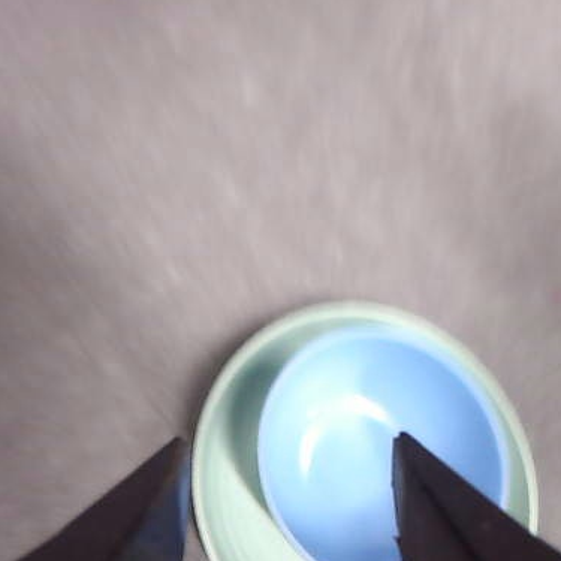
To center on the bowl near (380, 449), the arm must translate right.
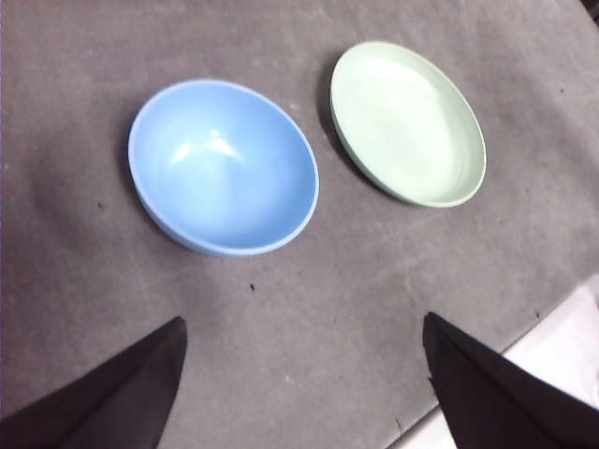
To center on the blue bowl near (223, 165), the arm must translate left.
